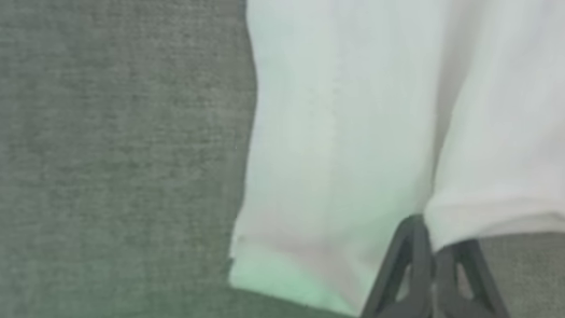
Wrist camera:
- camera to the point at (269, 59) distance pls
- Around 0.119 m.
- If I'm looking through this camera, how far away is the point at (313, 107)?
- Around 0.116 m.
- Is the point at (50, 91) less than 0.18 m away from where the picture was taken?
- Yes.
